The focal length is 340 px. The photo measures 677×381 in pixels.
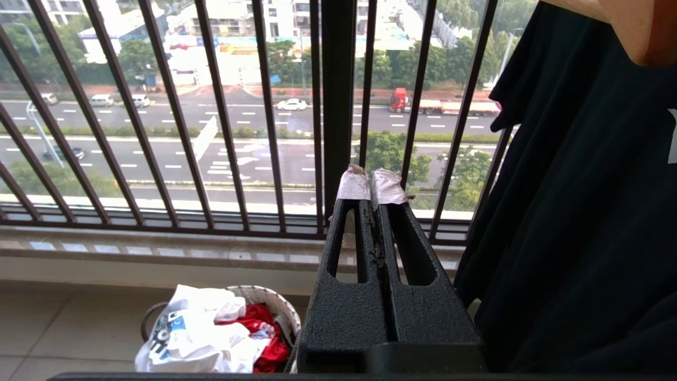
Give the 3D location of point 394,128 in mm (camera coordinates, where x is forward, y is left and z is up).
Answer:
(941, -155, 176)

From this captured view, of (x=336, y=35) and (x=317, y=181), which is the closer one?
(x=336, y=35)

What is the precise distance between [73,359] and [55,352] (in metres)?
0.075

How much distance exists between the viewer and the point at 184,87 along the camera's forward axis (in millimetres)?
890

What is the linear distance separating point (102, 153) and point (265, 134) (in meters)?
0.518

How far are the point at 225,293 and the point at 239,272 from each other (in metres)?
0.295

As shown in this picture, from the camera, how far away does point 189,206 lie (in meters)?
1.187

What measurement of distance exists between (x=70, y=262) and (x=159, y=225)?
36.8 centimetres

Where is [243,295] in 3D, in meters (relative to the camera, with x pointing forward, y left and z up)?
(0.969, 0.270, -0.289)

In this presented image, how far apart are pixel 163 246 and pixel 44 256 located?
419 mm

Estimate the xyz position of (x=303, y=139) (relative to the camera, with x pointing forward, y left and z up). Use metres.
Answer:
(0.997, 0.100, 0.155)

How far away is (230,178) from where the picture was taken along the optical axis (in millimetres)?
1097

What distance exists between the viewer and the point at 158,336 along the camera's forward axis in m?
0.799

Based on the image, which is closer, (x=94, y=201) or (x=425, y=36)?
(x=425, y=36)

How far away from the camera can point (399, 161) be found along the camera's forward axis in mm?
1010

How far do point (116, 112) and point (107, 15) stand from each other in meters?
0.264

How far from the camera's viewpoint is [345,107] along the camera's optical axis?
0.908m

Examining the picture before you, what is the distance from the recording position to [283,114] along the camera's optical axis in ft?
3.082

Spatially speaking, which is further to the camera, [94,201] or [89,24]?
[94,201]

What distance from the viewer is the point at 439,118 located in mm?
908

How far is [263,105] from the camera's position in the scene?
36.13 inches
